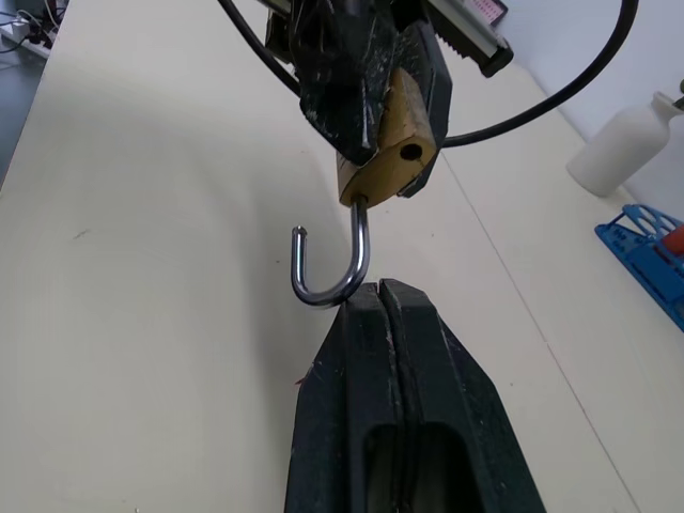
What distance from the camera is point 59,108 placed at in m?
0.297

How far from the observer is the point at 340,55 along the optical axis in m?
0.083

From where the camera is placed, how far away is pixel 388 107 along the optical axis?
8.7cm

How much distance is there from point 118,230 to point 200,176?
3.03 inches

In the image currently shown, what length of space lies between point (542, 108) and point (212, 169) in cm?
22.9

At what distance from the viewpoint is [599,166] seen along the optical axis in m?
0.593

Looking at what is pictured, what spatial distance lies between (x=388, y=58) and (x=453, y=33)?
6.4 centimetres

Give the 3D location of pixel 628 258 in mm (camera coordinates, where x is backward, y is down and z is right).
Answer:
(-508, 2, 356)

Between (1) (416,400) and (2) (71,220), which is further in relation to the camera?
(2) (71,220)

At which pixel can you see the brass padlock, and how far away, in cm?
[387,144], 8.4 cm

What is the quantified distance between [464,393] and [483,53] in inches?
4.75

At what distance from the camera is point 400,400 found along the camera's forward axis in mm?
62

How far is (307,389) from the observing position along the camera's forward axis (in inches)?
2.58

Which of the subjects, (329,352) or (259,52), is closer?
(329,352)

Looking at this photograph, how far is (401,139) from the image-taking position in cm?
8.3

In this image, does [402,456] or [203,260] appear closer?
[402,456]

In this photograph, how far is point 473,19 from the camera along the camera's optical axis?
132 millimetres

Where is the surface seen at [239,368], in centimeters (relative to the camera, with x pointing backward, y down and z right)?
(-23.0, 6.1, -5.3)
